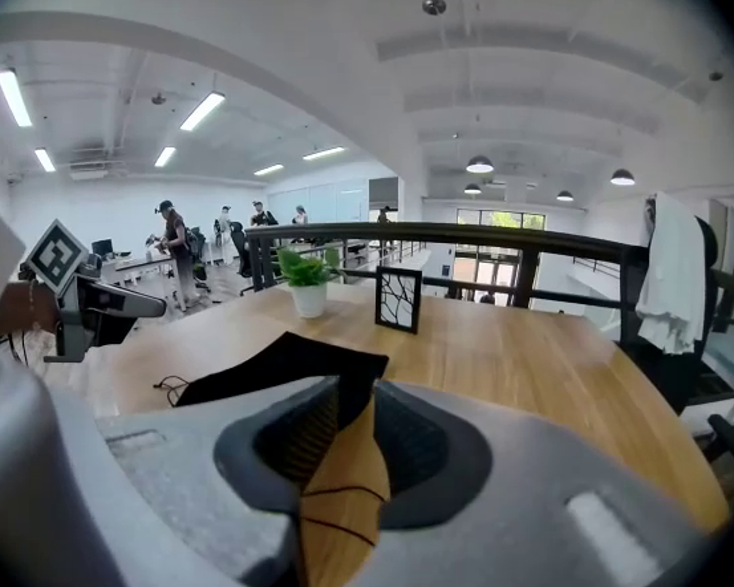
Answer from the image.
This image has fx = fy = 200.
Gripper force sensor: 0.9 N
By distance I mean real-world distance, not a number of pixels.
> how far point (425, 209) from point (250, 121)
~18 feet
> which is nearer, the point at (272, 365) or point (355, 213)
the point at (272, 365)
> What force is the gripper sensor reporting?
0.9 N
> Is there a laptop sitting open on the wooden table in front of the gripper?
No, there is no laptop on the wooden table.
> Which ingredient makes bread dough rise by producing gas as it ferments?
Yeast
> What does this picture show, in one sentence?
It shows a gripper's view of a wooden table with a few items on it, in a bright, open indoor workspace with people in the background.
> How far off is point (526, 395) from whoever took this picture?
~1 foot
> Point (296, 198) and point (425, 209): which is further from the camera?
point (425, 209)
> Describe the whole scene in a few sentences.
A gripper with black fingers reaches over a wooden table holding a potted plant, a small black-framed picture and a black piece of fabric with cords. A white cloth hangs over a chair on the right, and a dark railing runs behind the table. In the background, several people stand in a bright white room with desks and ceiling lights.
